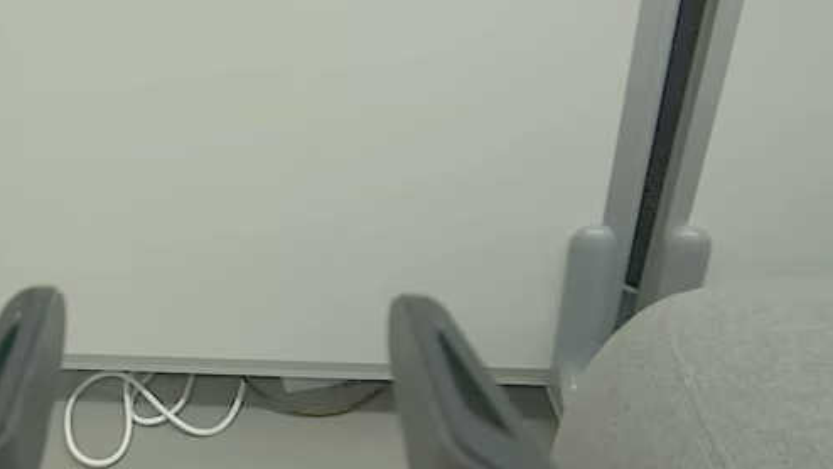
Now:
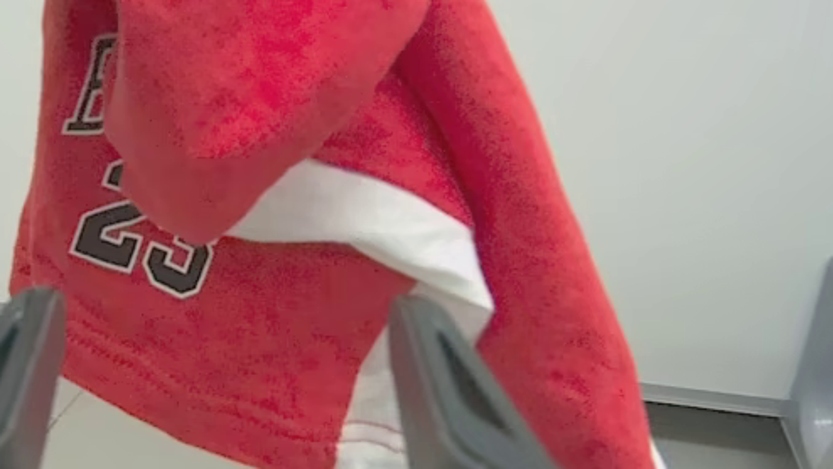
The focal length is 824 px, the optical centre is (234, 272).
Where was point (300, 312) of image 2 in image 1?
moved
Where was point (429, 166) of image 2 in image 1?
moved
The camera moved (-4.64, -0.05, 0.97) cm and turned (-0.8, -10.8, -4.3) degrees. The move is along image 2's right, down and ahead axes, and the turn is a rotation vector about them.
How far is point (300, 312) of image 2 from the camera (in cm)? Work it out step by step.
Match in image 1: it moved, so can't triangulate
Depth by eye ~ 17.9 cm
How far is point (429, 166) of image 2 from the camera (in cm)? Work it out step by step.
Match in image 1: it moved, so can't triangulate
Depth by eye ~ 14.5 cm
